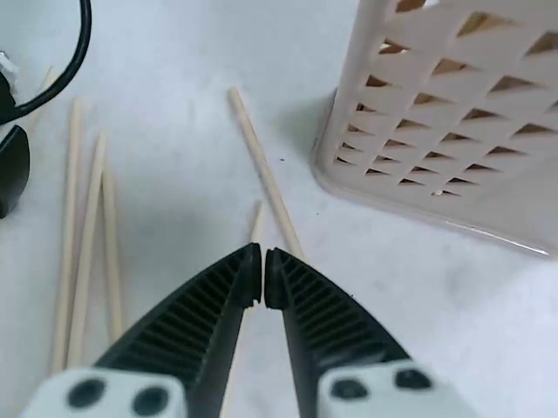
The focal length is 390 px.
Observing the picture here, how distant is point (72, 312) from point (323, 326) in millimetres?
153

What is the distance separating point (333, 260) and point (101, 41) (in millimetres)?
200

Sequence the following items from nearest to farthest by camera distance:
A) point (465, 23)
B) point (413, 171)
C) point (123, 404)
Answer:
point (123, 404)
point (465, 23)
point (413, 171)

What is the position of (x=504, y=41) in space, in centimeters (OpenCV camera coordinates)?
(5.4, -4.2, 9.8)

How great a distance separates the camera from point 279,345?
193mm

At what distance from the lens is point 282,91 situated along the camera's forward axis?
0.796 ft

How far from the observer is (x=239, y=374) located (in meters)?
0.189

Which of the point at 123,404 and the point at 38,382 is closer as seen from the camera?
the point at 123,404

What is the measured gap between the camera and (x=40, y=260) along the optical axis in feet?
0.662

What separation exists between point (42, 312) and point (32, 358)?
21 millimetres

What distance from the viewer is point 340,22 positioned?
262 millimetres

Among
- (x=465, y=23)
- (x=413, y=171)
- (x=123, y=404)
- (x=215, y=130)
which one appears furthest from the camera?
(x=215, y=130)

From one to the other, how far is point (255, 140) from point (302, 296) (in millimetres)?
139

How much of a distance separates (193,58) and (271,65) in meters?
0.049

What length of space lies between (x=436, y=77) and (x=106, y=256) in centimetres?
17.4

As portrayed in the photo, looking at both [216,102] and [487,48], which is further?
[216,102]

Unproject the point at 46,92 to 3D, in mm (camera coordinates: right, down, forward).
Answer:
(-142, -69, 232)

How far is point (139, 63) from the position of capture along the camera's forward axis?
0.246 m

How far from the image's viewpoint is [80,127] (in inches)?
9.00

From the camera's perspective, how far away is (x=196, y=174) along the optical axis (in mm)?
222

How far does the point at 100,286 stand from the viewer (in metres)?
0.199

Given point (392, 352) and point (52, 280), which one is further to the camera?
point (52, 280)

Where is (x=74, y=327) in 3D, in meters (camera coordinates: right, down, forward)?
(-0.103, 0.058, 0.192)
